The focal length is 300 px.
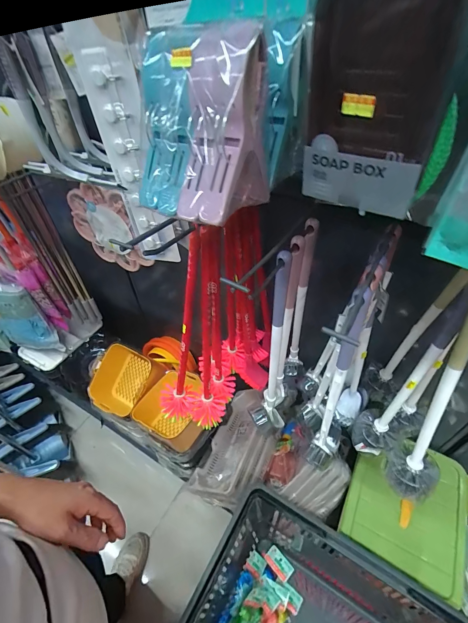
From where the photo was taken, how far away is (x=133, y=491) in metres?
1.376

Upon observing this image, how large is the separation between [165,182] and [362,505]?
0.917 meters

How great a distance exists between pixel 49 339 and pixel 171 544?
3.333ft

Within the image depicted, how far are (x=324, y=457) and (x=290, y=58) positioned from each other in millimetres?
690

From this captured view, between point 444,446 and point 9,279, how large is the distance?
5.048 feet

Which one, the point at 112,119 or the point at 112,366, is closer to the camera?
the point at 112,119

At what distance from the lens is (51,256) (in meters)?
1.045

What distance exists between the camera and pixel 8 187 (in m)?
0.725

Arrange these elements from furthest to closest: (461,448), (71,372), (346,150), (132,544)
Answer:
(71,372) → (132,544) → (461,448) → (346,150)

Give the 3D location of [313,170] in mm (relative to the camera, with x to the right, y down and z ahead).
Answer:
(70, -123, 262)

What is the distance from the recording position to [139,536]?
115.2 cm

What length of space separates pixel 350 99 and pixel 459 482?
3.484 feet

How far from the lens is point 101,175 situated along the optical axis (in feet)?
1.748

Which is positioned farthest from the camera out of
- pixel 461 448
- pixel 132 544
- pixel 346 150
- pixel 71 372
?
pixel 71 372

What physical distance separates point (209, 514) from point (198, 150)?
150.4 centimetres

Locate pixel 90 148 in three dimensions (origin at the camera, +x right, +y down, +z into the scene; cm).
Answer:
(-28.2, -32.0, 58.5)

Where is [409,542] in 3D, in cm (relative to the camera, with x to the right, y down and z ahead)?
(43.5, 57.2, 73.8)

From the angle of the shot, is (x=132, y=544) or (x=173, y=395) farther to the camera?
(x=132, y=544)

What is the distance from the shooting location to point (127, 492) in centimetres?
137.2

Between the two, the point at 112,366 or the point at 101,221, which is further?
the point at 112,366

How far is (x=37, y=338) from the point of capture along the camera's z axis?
122.8cm

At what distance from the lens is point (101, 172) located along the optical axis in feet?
1.743

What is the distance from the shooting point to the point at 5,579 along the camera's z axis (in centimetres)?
26.2
